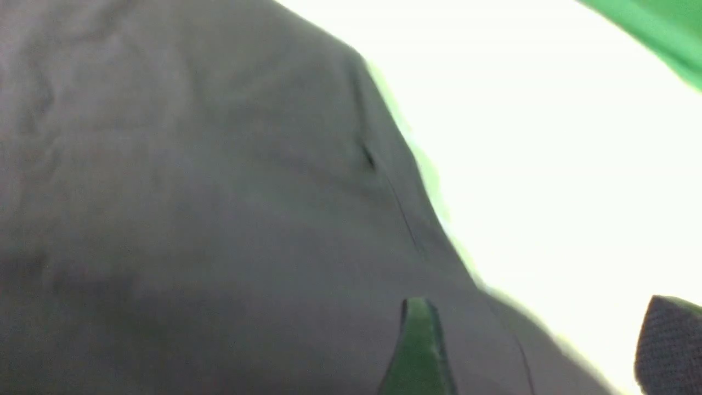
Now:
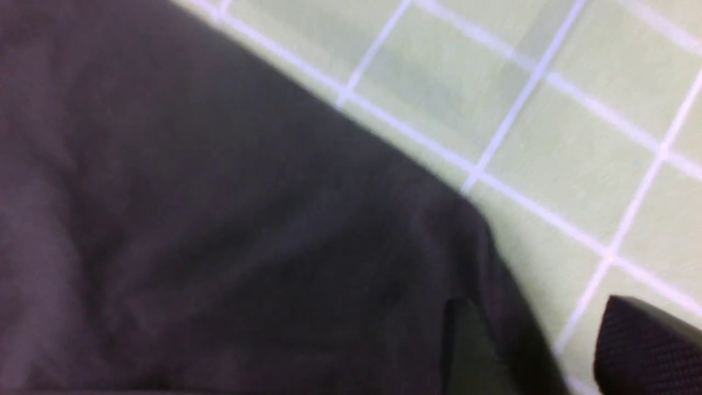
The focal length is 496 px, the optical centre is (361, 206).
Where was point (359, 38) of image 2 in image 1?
out of view
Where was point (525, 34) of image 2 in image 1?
out of view
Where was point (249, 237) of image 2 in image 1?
[272, 67]
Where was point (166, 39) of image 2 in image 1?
out of view
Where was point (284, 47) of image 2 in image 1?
out of view
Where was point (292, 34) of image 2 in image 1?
out of view
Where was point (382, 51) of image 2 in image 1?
out of view
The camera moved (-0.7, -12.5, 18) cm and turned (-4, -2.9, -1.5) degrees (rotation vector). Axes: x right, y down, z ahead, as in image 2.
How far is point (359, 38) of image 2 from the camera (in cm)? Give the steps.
Same point in image 1: out of view, so can't triangulate
Depth ≈ 15.5 cm
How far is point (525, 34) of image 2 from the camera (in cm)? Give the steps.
Same point in image 1: out of view, so can't triangulate
Depth ≈ 15.5 cm
